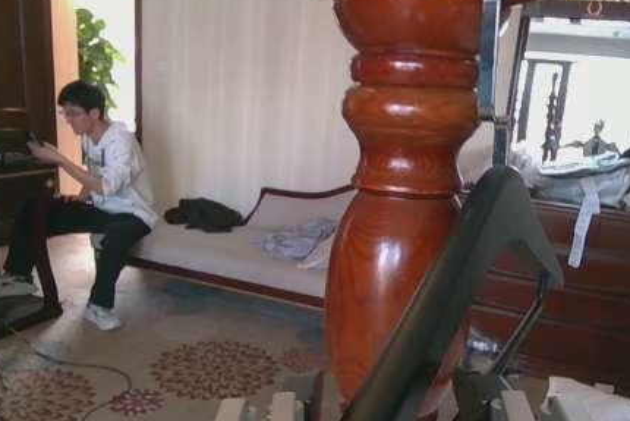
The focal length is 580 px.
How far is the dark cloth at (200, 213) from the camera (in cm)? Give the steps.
True size ~ 48.8 cm
Endpoints: (170, 208), (242, 221)
Apparent size = sqrt((242 - 170)**2 + (221 - 208)**2) = 73 px
Depth = focal length * true size / apparent size = 580 * 48.8 / 73 = 387.7 cm
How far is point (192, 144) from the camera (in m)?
3.845
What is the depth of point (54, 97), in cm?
419.8
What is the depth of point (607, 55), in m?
2.920
